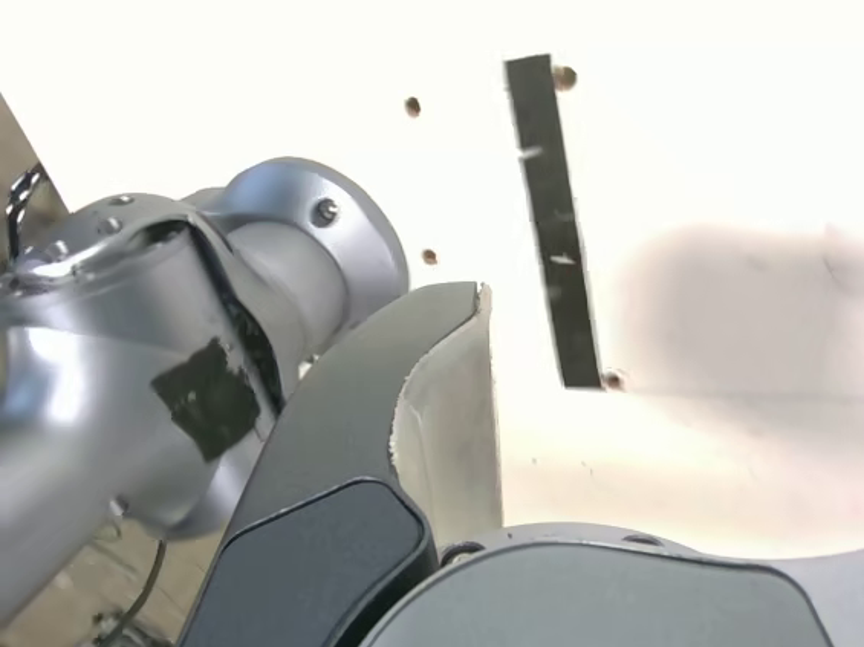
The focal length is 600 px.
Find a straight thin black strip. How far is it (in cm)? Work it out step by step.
Position in the image: (551, 224)
Edges: (526, 57), (582, 388)
Apparent size = sqrt((582 - 526)**2 + (388 - 57)**2) = 336 px
Physical size ~ 15.0 cm
Distance from the camera = focal length * physical size / apparent size = 600 * 15.0 / 336 = 26.8 cm
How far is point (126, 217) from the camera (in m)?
0.194
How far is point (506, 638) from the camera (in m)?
0.054
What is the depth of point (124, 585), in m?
2.733
